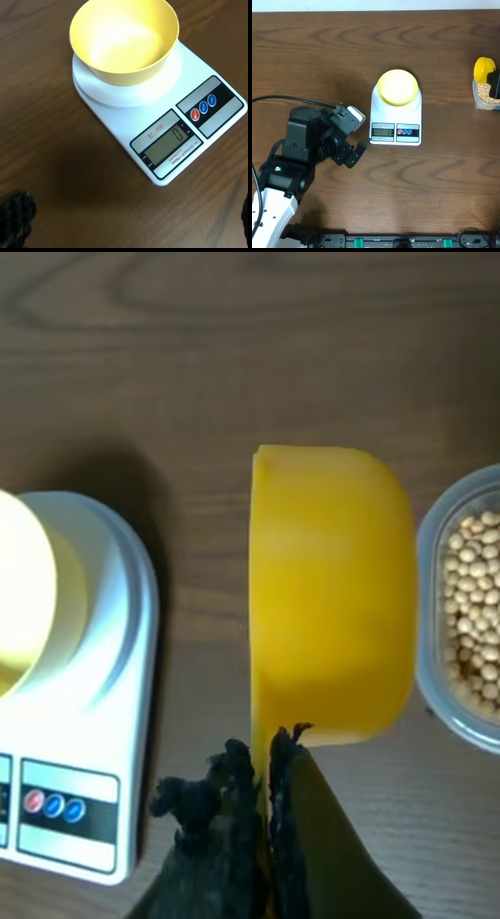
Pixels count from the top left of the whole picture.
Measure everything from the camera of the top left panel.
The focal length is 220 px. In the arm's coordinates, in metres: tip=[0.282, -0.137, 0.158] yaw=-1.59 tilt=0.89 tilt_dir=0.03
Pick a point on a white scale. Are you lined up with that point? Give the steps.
White scale: at (194, 118)
Going straight down, the gripper lands at: (147, 217)
Offset right in the picture ≈ 0.057 m
Offset up in the picture ≈ 0.109 m
Picture right, in the arm's axes = (cos(yaw), sin(yaw)) = (cos(-1.59), sin(-1.59)) = (-0.019, -1.000)
Picture up, in the arm's axes = (-sin(yaw), cos(yaw)) = (1.000, -0.019)
Move = offset right × picture right + offset up × picture up = 0.057 × (-0.019, -1.000) + 0.109 × (1.000, -0.019) = (0.108, -0.059) m
Goal = tip + move = (0.282, -0.137) + (0.108, -0.059) = (0.390, -0.196) m
Length of the move = √(0.108² + (-0.059)²) = 0.123 m
Lined up (within 0.02 m)? 0.123 ≥ 0.02, so no
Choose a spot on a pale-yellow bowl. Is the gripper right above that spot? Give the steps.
Pale-yellow bowl: at (124, 41)
Going straight down, the gripper lands at: (147, 217)
Offset right in the picture ≈ -0.027 m
Offset up in the picture ≈ 0.207 m
Picture right, in the arm's axes = (cos(yaw), sin(yaw)) = (cos(-1.59), sin(-1.59)) = (-0.019, -1.000)
Picture up, in the arm's axes = (-sin(yaw), cos(yaw)) = (1.000, -0.019)
Move = offset right × picture right + offset up × picture up = -0.027 × (-0.019, -1.000) + 0.207 × (1.000, -0.019) = (0.208, 0.023) m
Goal = tip + move = (0.282, -0.137) + (0.208, 0.023) = (0.490, -0.114) m
Length of the move = √(0.208² + 0.023²) = 0.209 m
Lined up (within 0.02 m)? 0.209 ≥ 0.02, so no
